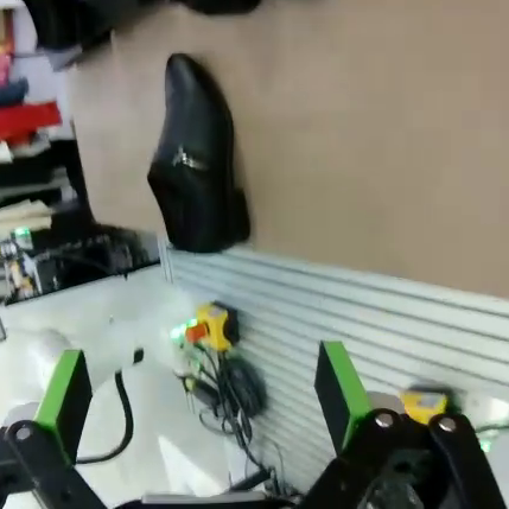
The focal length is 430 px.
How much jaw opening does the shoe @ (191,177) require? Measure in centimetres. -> 10.2
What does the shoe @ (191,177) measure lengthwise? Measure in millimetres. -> 259
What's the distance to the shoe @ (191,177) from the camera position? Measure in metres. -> 0.507
